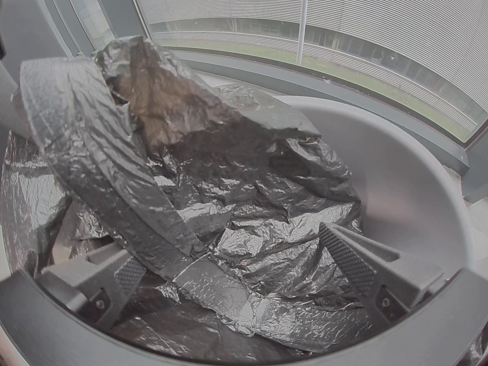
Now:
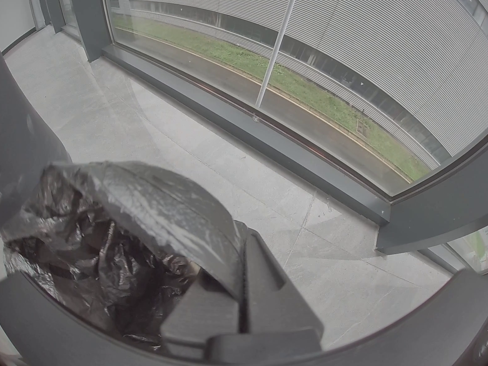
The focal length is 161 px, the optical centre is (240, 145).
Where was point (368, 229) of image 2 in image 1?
[453, 178]
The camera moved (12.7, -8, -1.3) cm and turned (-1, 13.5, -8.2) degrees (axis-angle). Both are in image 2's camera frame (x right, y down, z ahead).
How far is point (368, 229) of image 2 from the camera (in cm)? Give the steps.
In image 1: (453, 178)
Lens distortion: too large to triangulate
Depth by eye ≈ 36.8 cm
